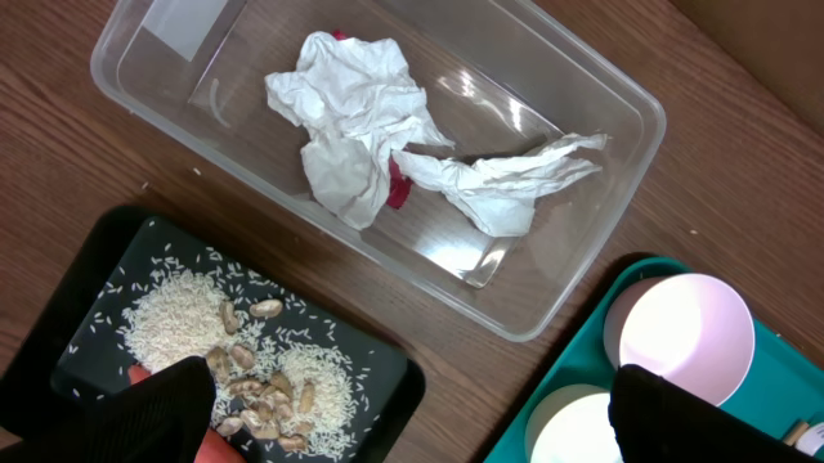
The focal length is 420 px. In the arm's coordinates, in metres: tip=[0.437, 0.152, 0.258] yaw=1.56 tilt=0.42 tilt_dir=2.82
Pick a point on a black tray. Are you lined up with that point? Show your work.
Black tray: at (72, 359)
Where the gripper would land: (370, 255)
Offset right in the image ≈ -0.236 m
Offset up in the image ≈ -0.084 m
Image right, in the arm's axes = (cos(yaw), sin(yaw)) = (cos(1.56), sin(1.56)) = (0.011, 1.000)
Image up, in the arm's axes = (-sin(yaw), cos(yaw)) = (-1.000, 0.011)
Move = offset right * image right + offset up * image up = -0.236 * (0.011, 1.000) + (-0.084) * (-1.000, 0.011) = (0.081, -0.237) m
New position = tip + move = (0.437, 0.152) + (0.081, -0.237) = (0.518, -0.085) m
Length of the move = sqrt(0.081^2 + (-0.237)^2) = 0.250 m
Lined up (within 0.02 m)? 0.250 >= 0.02, so no
